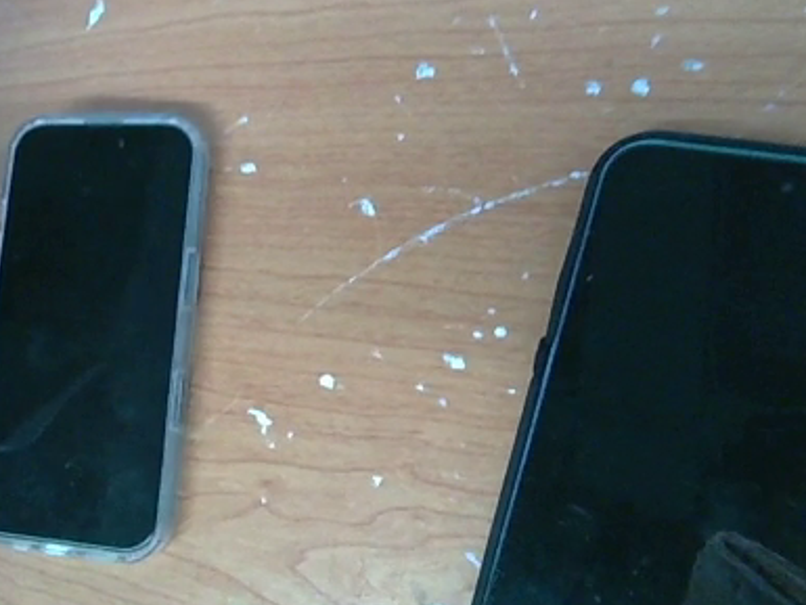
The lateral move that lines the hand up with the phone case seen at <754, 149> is 0.111m right.
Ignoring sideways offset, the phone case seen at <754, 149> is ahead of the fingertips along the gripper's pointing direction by 0.120m.
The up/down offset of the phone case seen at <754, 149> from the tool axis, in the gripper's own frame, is 0.009m up.
